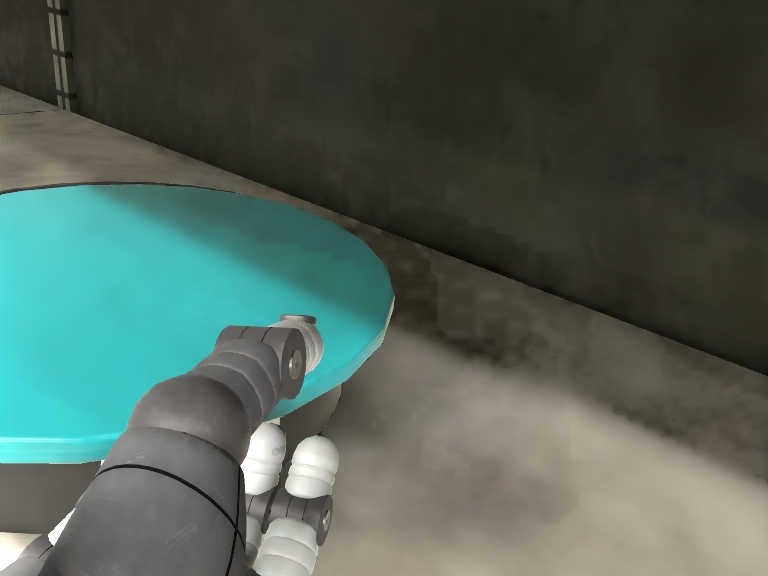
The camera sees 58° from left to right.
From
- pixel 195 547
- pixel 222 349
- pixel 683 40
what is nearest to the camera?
pixel 195 547

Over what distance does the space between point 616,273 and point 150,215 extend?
12.25 inches

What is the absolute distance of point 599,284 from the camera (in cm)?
49.3

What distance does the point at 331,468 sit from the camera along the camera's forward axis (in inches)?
7.86

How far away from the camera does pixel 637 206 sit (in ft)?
1.509

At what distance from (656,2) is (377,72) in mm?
227

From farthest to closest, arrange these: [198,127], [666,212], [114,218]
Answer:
[198,127], [666,212], [114,218]

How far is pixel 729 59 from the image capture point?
0.402 m

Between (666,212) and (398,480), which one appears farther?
(666,212)

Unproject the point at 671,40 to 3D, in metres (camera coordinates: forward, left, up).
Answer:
(0.419, -0.175, 0.151)

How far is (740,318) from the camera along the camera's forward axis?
0.437 m

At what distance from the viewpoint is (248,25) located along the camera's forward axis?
25.55 inches

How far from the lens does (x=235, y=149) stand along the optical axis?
71.1cm

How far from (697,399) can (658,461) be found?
0.074 meters

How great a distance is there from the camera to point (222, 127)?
71.5 cm

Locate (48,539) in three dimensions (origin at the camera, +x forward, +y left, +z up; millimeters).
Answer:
(181, 88, -66)

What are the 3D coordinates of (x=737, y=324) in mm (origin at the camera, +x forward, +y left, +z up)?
(440, -226, -23)

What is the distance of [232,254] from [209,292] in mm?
43

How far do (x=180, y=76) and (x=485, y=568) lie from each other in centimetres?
63.1

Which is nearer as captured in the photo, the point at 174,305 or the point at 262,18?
the point at 174,305

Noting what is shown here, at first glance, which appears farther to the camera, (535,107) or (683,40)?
(535,107)

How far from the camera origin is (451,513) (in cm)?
29.2

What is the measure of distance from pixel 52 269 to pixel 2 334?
57 millimetres
